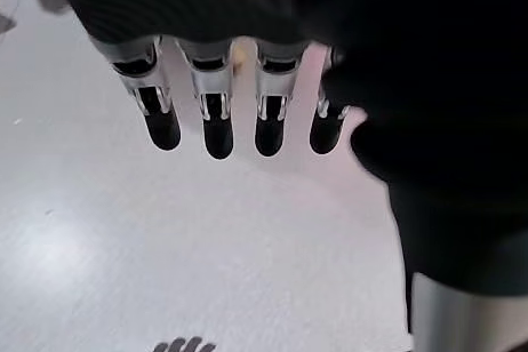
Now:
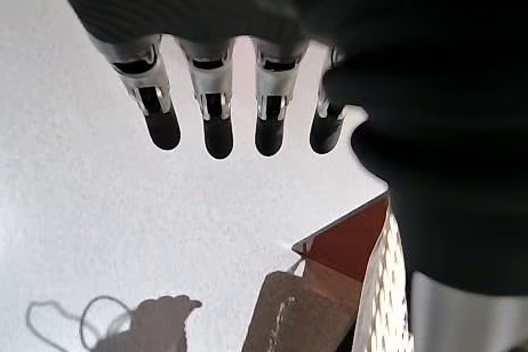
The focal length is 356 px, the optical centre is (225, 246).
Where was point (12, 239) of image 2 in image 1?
[105, 290]
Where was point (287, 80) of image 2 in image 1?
on the gripper
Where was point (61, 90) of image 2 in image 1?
[178, 166]
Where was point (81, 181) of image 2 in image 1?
[178, 247]
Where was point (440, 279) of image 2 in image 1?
on the gripper
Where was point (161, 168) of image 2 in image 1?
[253, 249]
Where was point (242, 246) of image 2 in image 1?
[322, 344]
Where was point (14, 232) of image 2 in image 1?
[109, 284]
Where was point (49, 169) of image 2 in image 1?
[153, 232]
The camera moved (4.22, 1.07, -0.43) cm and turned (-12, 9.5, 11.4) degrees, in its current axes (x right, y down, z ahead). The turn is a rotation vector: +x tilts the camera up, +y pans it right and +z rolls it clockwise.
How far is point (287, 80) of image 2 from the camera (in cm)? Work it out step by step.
In image 1: it moves with the camera, so can't triangulate
Depth ~ 15.2 cm
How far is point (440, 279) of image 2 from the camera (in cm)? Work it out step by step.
In image 1: it moves with the camera, so can't triangulate
Depth ~ 6.6 cm
